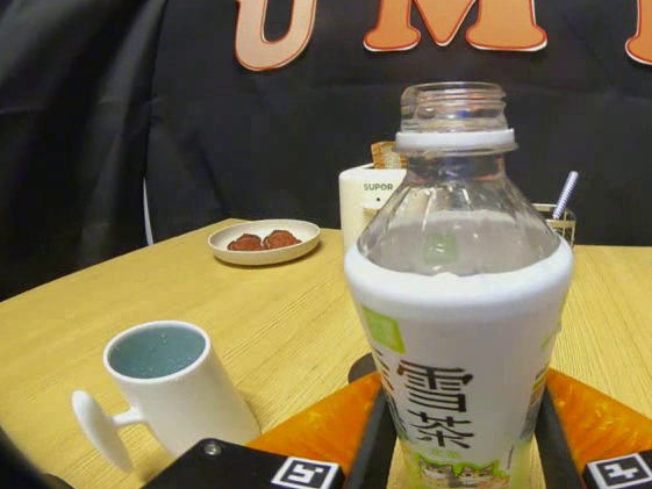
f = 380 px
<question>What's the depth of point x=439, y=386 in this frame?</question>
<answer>8.8 centimeters.</answer>
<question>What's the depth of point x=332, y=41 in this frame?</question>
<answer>62.7 centimeters.</answer>
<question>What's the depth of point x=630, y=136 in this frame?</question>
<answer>42.1 centimeters.</answer>
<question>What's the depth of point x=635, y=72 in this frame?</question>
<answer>38.3 centimeters.</answer>
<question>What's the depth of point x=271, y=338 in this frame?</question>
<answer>31.9 centimeters.</answer>
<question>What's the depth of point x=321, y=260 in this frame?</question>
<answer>49.3 centimeters.</answer>
